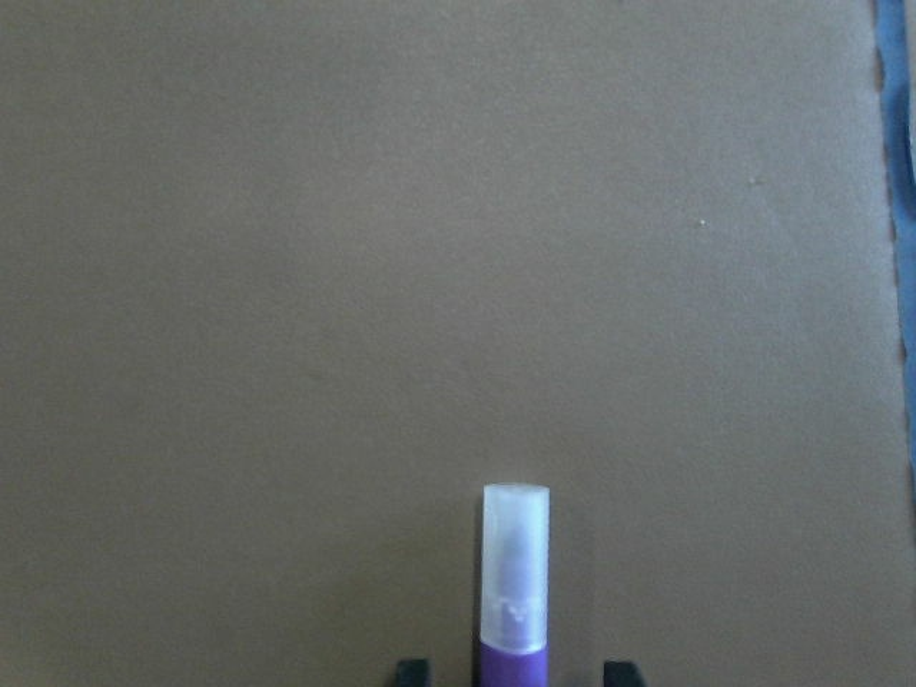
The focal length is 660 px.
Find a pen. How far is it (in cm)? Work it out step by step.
Position in the image: (514, 651)
Endpoints: (480, 585), (548, 585)
Size in the image = 548 − 480 = 68 px
Physical size ≈ 1.6 cm
Distance = focal length × physical size / size in the image = 660 × 1.6 / 68 = 15.5 cm
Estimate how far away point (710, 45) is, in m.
0.18
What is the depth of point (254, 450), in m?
0.16
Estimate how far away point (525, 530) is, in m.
0.16
